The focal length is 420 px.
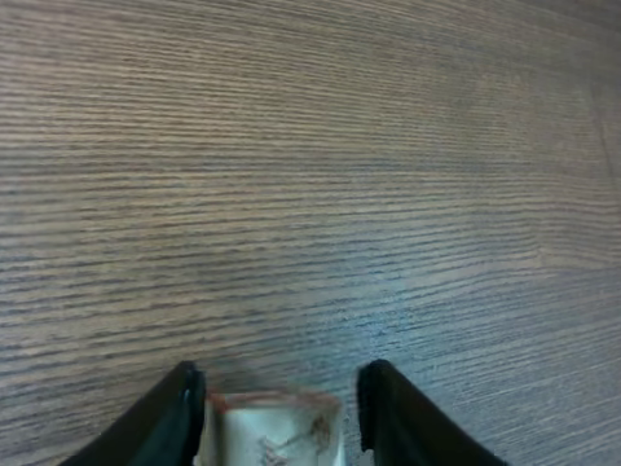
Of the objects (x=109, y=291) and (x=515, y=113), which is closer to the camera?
(x=109, y=291)

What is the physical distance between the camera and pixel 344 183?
154mm

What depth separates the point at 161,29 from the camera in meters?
0.134

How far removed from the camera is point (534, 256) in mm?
194

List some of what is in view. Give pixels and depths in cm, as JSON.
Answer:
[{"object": "table", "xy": [287, 181], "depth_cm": 14.4}, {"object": "wooden cube", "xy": [267, 427], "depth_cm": 8.1}]

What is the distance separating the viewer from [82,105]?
0.118 m

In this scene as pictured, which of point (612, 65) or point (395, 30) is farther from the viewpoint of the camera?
point (612, 65)

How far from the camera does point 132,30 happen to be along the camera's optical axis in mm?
130

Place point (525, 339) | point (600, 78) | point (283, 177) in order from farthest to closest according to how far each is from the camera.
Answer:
point (600, 78)
point (525, 339)
point (283, 177)

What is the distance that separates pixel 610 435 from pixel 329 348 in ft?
0.485

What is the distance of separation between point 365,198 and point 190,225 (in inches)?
2.59

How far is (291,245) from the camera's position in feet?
0.456

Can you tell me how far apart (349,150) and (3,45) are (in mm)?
113

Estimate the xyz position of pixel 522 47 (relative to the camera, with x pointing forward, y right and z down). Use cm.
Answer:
(22.8, 11.2, -9.9)

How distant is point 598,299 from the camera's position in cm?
20.9

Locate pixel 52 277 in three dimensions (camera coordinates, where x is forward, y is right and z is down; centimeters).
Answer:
(10.5, -6.7, 1.2)

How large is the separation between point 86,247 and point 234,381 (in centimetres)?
5.6

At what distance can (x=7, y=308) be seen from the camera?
0.099 meters
